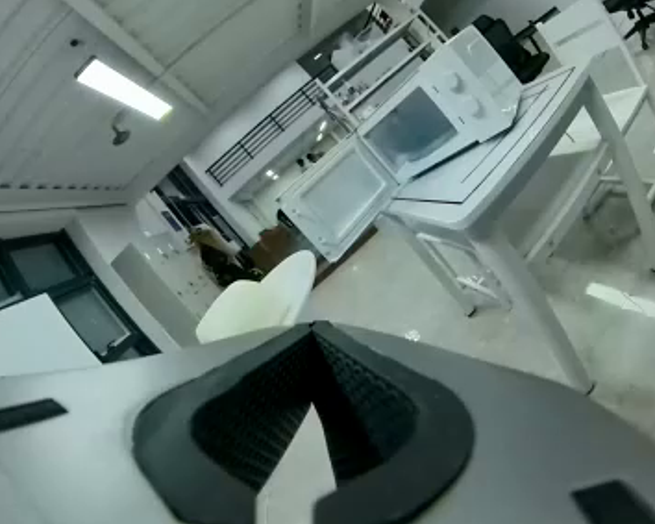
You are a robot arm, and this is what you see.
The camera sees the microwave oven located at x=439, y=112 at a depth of 2.1 ft.
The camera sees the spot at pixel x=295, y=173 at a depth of 14.0 ft.
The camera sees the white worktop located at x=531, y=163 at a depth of 1.5 ft.
